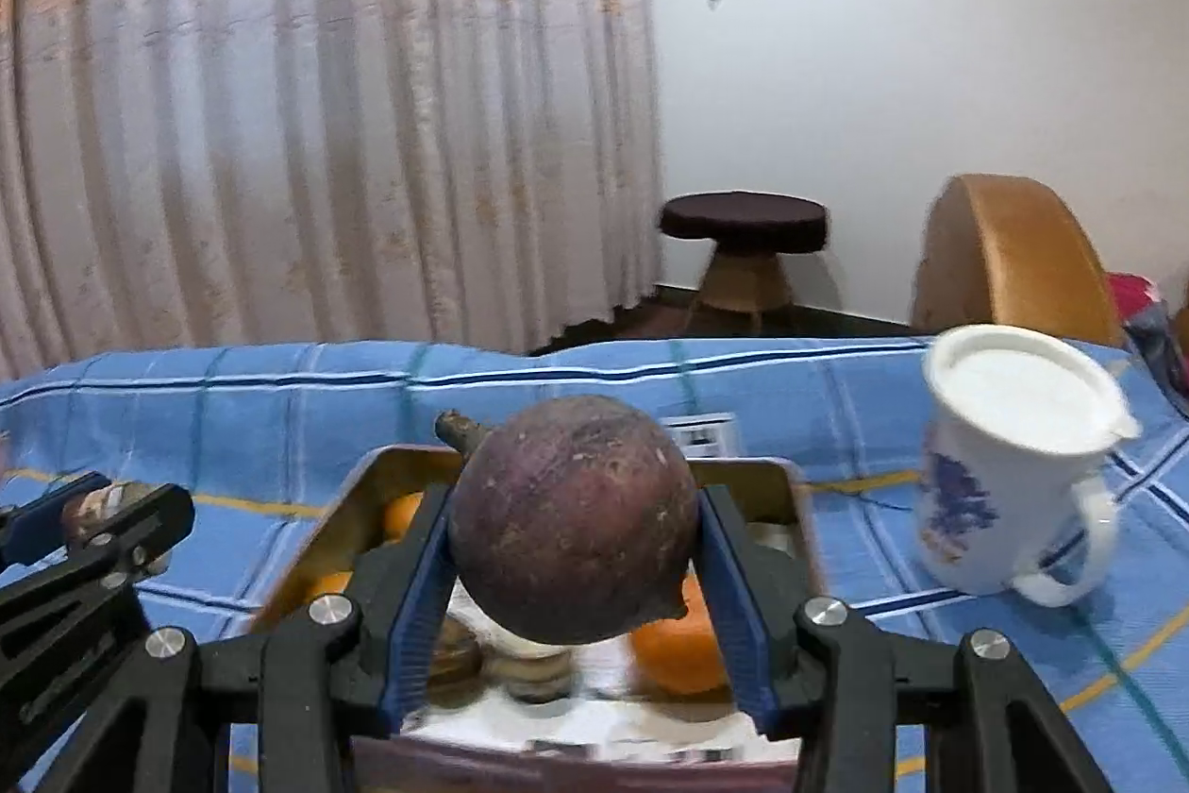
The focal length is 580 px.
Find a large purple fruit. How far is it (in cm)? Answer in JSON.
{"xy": [574, 505], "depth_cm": 9.7}
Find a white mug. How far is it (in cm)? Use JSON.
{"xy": [1029, 415], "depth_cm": 17.2}
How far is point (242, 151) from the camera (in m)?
1.046
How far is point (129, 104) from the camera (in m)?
0.768
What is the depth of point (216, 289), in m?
1.049
